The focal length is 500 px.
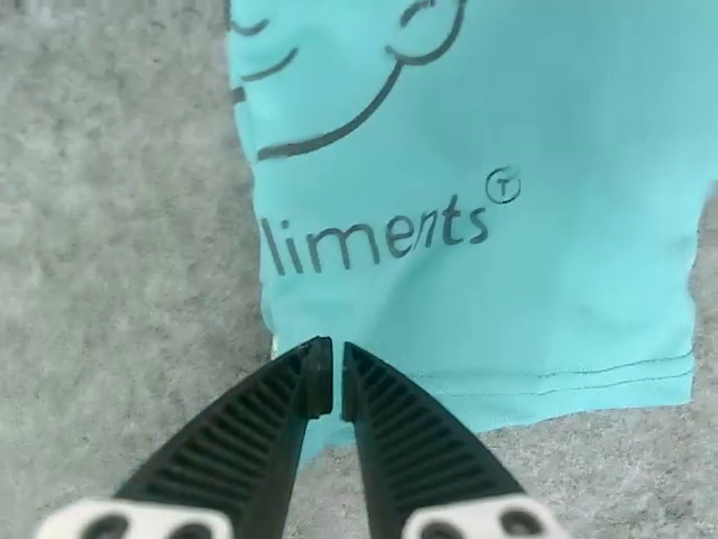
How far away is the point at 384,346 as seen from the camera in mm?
172

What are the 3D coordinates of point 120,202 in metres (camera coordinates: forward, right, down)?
(0.173, -0.085, -0.023)

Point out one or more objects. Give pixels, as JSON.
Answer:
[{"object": "teal shirt", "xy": [471, 136]}]

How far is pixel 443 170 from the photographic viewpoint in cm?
16.0

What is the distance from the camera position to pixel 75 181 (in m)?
0.170

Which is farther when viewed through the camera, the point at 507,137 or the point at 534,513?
the point at 507,137

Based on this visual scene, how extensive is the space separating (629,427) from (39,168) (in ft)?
0.807

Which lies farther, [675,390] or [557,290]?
[675,390]

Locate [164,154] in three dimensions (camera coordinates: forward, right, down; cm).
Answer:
(16.9, -6.9, -3.9)

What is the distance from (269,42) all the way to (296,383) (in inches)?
3.98

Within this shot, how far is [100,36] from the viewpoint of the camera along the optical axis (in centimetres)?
15.8

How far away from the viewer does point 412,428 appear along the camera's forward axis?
100mm

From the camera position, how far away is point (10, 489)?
0.203 metres

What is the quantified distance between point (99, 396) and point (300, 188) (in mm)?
116

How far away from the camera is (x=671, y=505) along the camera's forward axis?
0.754 feet

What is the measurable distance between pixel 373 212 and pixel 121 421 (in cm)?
13.0

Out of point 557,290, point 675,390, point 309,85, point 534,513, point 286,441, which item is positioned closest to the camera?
point 534,513

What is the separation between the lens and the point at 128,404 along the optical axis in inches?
7.70
